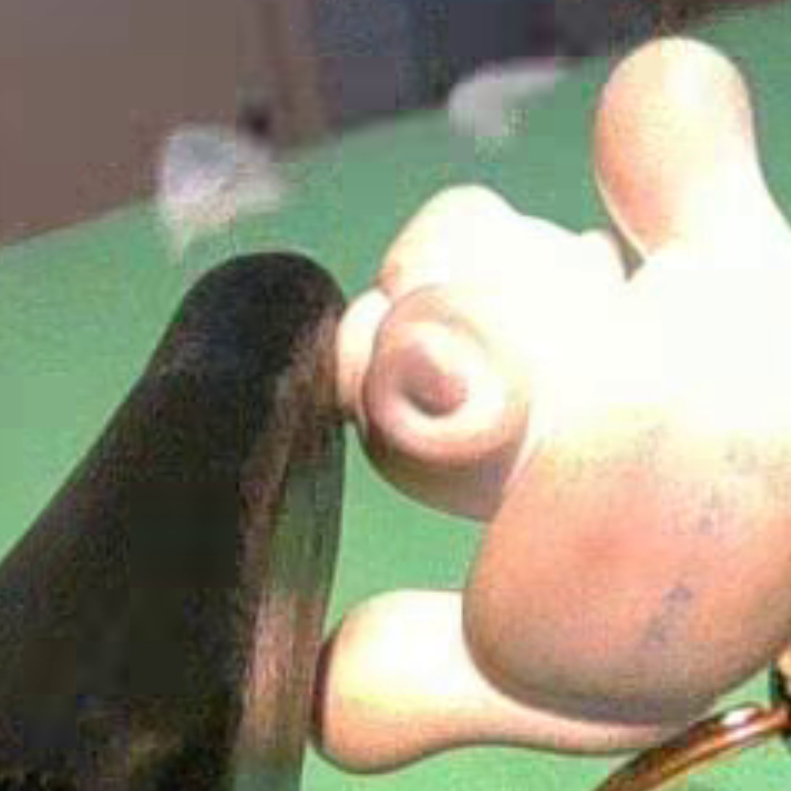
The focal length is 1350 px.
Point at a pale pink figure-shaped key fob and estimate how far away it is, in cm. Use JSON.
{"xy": [629, 407], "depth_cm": 8.0}
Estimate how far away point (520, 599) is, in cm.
8.2
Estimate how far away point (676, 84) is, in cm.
8.4
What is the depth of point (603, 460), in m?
0.08
